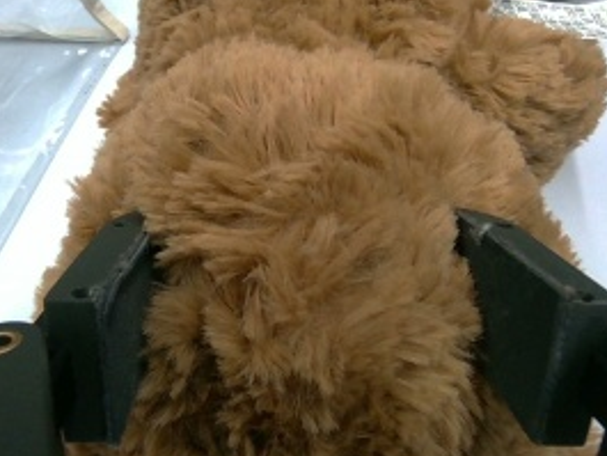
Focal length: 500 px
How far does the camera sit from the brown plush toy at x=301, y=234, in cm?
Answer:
8.6 cm.
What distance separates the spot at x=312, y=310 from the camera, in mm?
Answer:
82 mm.
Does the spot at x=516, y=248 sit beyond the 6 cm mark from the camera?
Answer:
Yes.
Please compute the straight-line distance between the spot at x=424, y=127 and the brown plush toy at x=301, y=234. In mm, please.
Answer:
35 mm.
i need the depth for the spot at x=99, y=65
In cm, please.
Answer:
29.5 cm.
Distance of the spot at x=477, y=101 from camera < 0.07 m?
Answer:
No.
